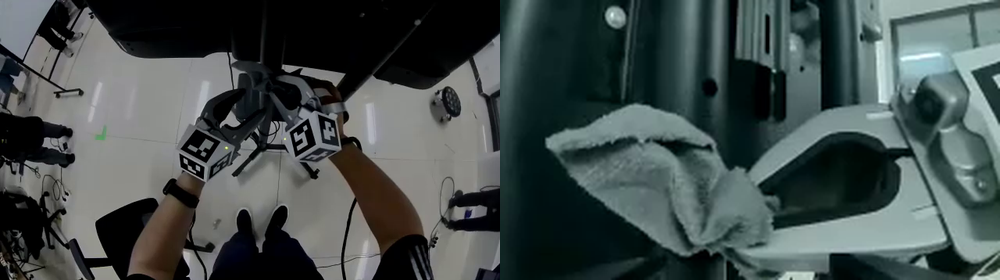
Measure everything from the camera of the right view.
camera-to-cloth at 659,171 distance (cm) ... 11.8
the cloth at 659,171 width across (cm) ... 5.0
